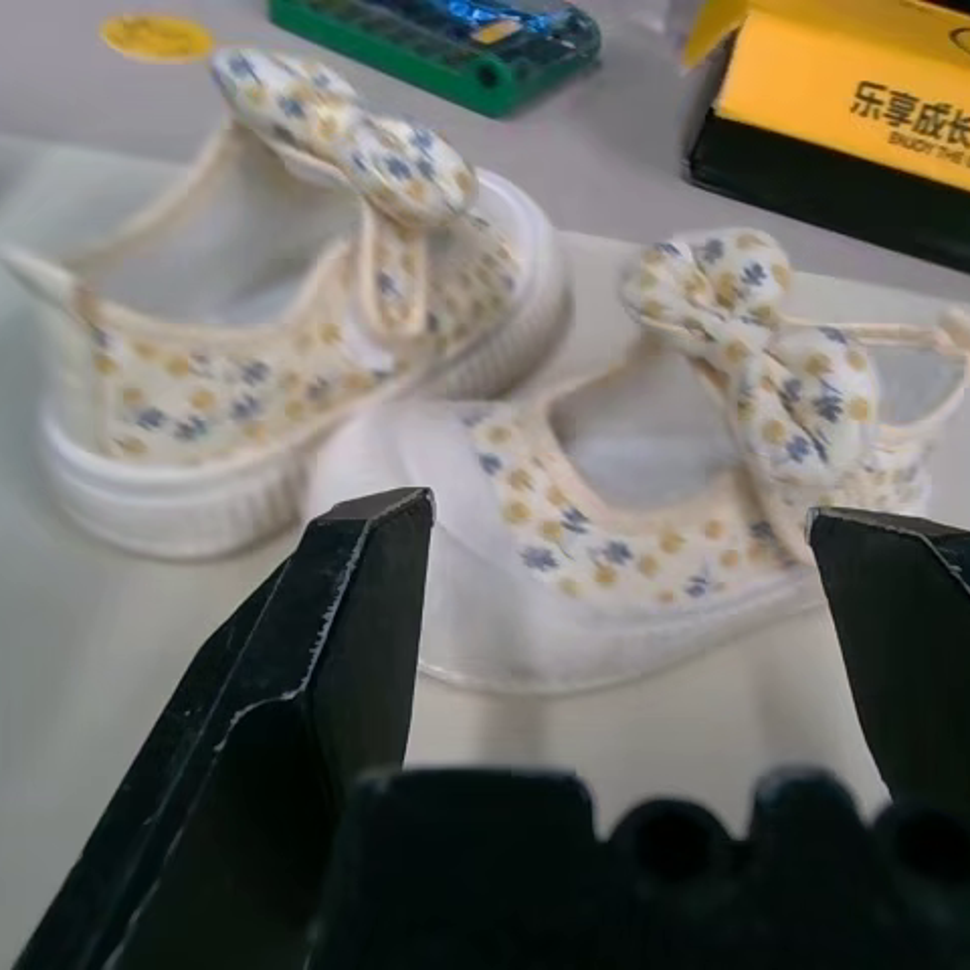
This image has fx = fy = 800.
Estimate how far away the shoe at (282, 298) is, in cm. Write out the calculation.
True size ~ 12.5 cm
Endpoints: (64, 505), (446, 144)
Size in pixels = sqrt((446 - 64)**2 + (505 - 144)**2) = 526 px
Depth = focal length * true size / size in pixels = 800 * 12.5 / 526 = 19.0 cm
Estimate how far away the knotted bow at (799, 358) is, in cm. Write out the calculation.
True size ~ 3.1 cm
Endpoints: (726, 407), (841, 331)
Size in pixels = sqrt((841 - 726)**2 + (407 - 331)**2) = 138 px
Depth = focal length * true size / size in pixels = 800 * 3.1 / 138 = 18.0 cm
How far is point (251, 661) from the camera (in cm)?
6.3
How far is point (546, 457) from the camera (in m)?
0.193
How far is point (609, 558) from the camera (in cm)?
18.6
